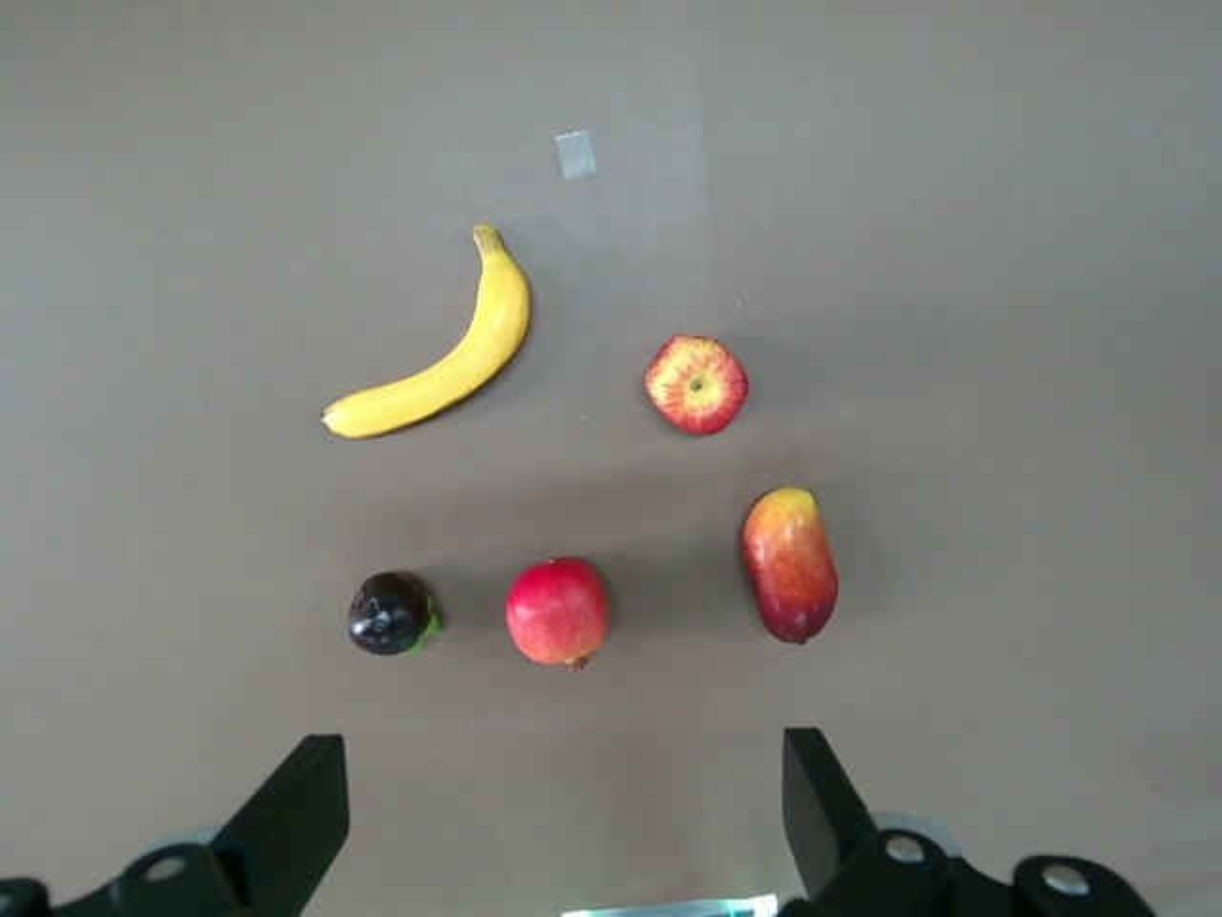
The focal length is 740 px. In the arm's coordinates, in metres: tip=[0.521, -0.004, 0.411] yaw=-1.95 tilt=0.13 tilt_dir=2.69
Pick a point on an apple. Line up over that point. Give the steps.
Apple: at (694, 377)
Spot straight below the gripper: (608, 428)
Offset right in the picture ~ 0.060 m
Offset up in the picture ~ 0.043 m
Picture right, in the arm's axes = (cos(yaw), sin(yaw)) = (cos(-1.95), sin(-1.95)) = (-0.370, -0.929)
Picture up, in the arm's axes = (-sin(yaw), cos(yaw)) = (0.929, -0.370)
Move = offset right * picture right + offset up * picture up = 0.060 * (-0.370, -0.929) + 0.043 * (0.929, -0.370) = (0.018, -0.072) m
New position = tip + move = (0.521, -0.004) + (0.018, -0.072) = (0.539, -0.076) m
Distance to move = sqrt(0.018**2 + (-0.072)**2) = 0.074 m
Lined up before the move (within 0.02 m)? 0.074 >= 0.02, so no
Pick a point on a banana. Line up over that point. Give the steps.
Banana: at (371, 411)
Spot straight below the gripper: (608, 428)
Offset right in the picture ~ -0.171 m
Offset up in the picture ~ 0.021 m
Picture right, in the arm's axes = (cos(yaw), sin(yaw)) = (cos(-1.95), sin(-1.95)) = (-0.370, -0.929)
Picture up, in the arm's axes = (-sin(yaw), cos(yaw)) = (0.929, -0.370)
Move = offset right * picture right + offset up * picture up = -0.171 * (-0.370, -0.929) + 0.021 * (0.929, -0.370) = (0.083, 0.151) m
New position = tip + move = (0.521, -0.004) + (0.083, 0.151) = (0.604, 0.147) m
Distance to move = sqrt(0.083**2 + 0.151**2) = 0.172 m
Lined up before the move (within 0.02 m)? 0.172 >= 0.02, so no
